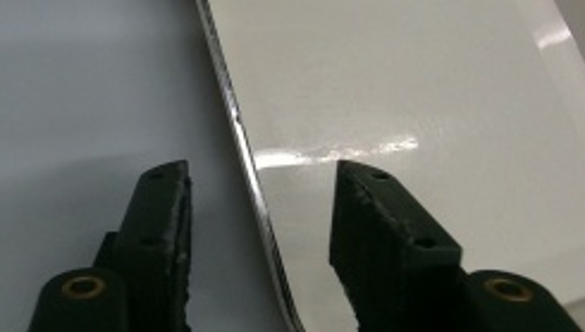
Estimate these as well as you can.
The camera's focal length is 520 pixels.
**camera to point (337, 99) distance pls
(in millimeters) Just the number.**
158

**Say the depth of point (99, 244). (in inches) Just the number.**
4.5

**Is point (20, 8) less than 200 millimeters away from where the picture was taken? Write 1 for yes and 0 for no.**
1

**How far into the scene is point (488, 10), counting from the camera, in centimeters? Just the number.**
19.7

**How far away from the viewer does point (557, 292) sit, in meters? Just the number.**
0.167

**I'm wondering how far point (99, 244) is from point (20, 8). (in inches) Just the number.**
2.6

